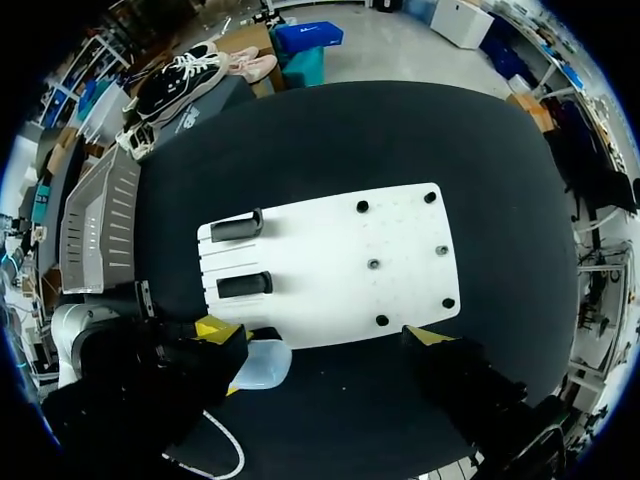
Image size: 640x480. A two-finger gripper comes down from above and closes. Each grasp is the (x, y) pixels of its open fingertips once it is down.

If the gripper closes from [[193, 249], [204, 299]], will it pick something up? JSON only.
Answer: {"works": false, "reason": "misses"}

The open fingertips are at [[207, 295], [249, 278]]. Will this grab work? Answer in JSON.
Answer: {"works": false, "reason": "finger_hits_object"}

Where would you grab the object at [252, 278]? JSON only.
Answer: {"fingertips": [[247, 264], [254, 303]]}

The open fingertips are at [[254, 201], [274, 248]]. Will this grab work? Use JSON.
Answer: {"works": true}

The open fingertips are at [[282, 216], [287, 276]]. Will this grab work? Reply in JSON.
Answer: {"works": false, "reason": "slips"}

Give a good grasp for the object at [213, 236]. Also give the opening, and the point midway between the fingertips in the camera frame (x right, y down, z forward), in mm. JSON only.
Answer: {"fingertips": [[241, 211], [246, 249]], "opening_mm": 43, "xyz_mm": [-89, -23, 219]}

